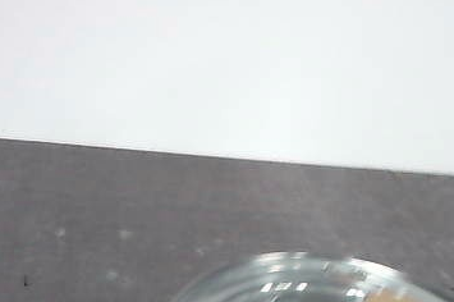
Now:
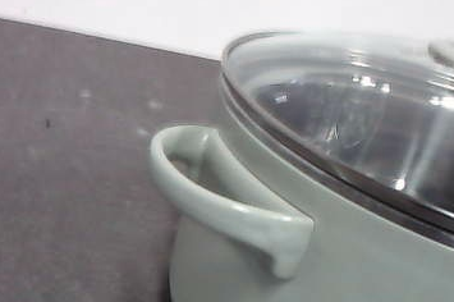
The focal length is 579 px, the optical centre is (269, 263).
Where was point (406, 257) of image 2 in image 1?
out of view
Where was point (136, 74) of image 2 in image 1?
[109, 195]
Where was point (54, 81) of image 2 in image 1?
[32, 220]
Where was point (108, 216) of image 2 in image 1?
out of view
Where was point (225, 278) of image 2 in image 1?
out of view
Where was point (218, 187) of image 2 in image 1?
out of view
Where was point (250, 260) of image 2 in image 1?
out of view
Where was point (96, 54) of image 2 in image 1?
[72, 174]
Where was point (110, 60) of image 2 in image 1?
[85, 180]
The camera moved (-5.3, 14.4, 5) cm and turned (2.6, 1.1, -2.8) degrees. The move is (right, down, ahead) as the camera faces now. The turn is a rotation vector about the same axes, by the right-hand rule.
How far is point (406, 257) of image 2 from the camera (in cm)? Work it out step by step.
Same point in image 1: out of view, so can't triangulate
Depth ~ 18.1 cm
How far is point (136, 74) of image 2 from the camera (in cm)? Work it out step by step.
Same point in image 1: (109, 195)
Lens distortion: small
Corrected for the turn = (109, 195) rotated by (-2.6, -1.1, 2.8) degrees = (101, 213)
Shift in y = 213 - 74 = 139 px
Pixels from centre = 213 - 263 = -50 px
Depth = (focal length * move down - pixels from centre * move ahead) / shift = (579 * 14.4 - (-50) * 5) / 139 = (8337.6 - (-250)) / 139 = 8587.6 / 139 = 61.8 cm
